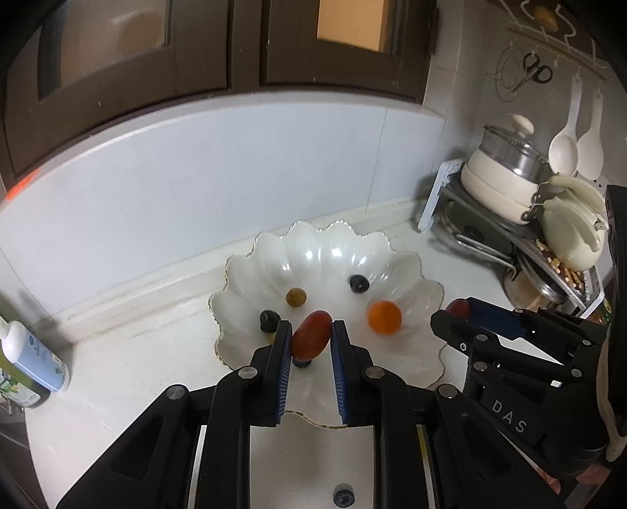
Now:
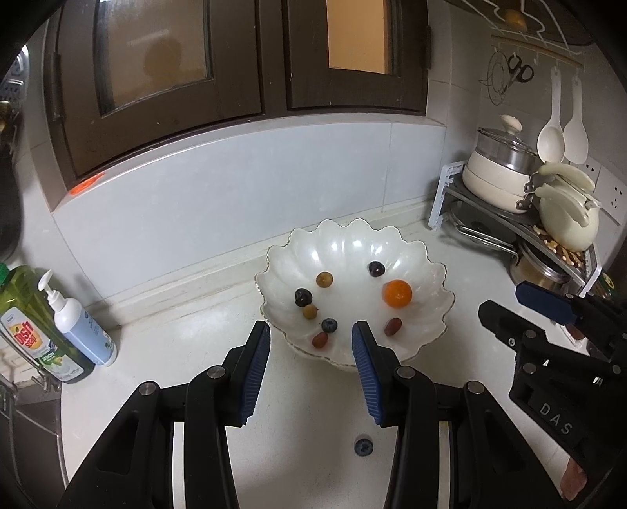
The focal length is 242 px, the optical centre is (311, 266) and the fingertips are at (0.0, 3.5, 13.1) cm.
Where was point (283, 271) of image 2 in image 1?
[246, 288]
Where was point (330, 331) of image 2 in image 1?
[302, 366]
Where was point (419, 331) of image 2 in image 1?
[413, 367]
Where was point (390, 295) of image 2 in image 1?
[376, 319]
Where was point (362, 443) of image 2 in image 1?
[342, 495]
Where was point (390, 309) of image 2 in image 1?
[376, 334]
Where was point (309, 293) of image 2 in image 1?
[277, 316]
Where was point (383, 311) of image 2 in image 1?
[368, 336]
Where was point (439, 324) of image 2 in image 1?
[437, 363]
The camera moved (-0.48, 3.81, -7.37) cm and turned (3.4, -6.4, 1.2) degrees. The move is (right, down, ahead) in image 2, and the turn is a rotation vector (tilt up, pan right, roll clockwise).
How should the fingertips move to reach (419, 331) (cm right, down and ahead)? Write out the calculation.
In image 1: (413, 367)
Lens distortion: too large to triangulate
Depth ≈ 30.2 cm
Right of the camera ≈ 15.1 cm
Down from the camera ≈ 9.0 cm
Offset = (right, down, depth) − fingertips = (15.1, 9.0, 30.2) − (0.0, 3.5, 13.1) = (15.1, 5.5, 17.1) cm
If I closed now, would that point be between the fingertips? no
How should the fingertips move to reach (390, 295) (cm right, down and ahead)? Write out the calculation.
In image 1: (376, 319)
Lens distortion: small
Without the rotation = (376, 319) rotated by (-3.4, 6.4, -1.2) degrees = (409, 335)
Disparity in y = 335 − 295 = 40 px
Pixels from centre = 335 − 266 = 69 px
Depth = (focal length × move down − pixels from centre × move ahead) ÷ disparity = (242 × 3.81 − 69 × (-7.37)) ÷ 40 = (922.02 − (-508.53)) ÷ 40 = 1430.55 ÷ 40 = 35.8 cm
Right of the camera ≈ 12.4 cm
Down from the camera ≈ 4.6 cm
Offset = (right, down, depth) − fingertips = (12.4, 4.6, 35.8) − (0.0, 3.5, 13.1) = (12.4, 1.1, 22.7) cm
If I closed now, would that point be between the fingertips? no
